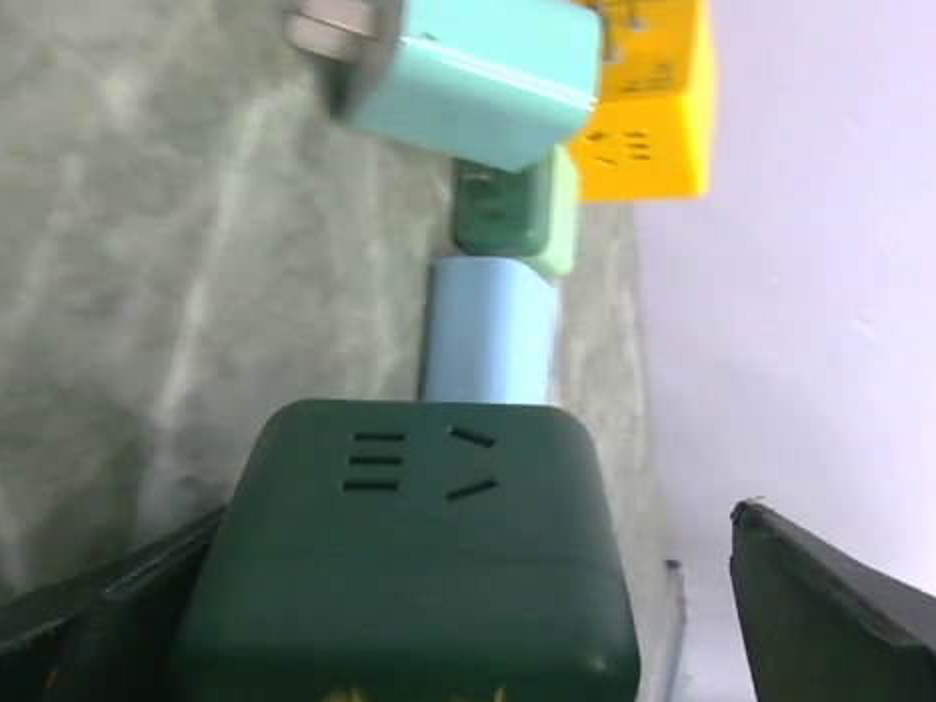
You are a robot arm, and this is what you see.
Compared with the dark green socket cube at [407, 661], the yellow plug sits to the right in the photo.
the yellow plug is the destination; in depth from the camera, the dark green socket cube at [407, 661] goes farther
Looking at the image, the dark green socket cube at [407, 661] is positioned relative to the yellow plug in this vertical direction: down.
